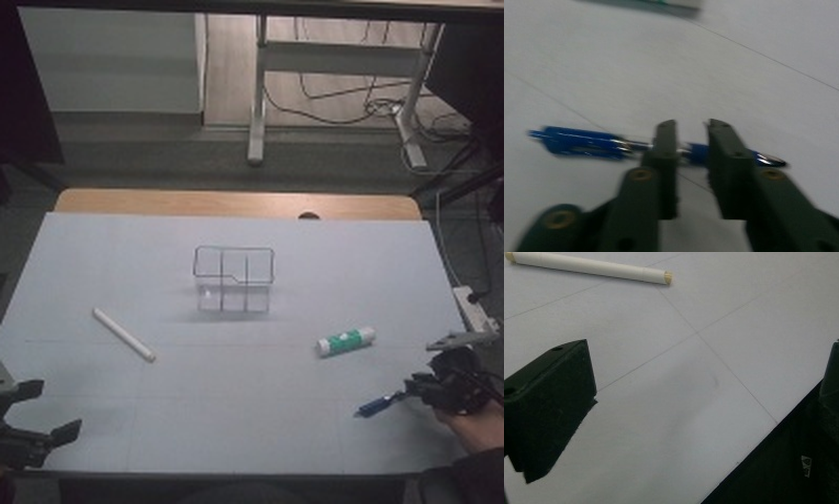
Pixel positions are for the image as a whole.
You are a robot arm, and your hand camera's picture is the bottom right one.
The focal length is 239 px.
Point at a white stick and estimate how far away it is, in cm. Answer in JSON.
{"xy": [589, 265], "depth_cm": 22.1}
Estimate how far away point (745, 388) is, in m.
0.21
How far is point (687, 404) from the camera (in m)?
0.19
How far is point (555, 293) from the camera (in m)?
0.21
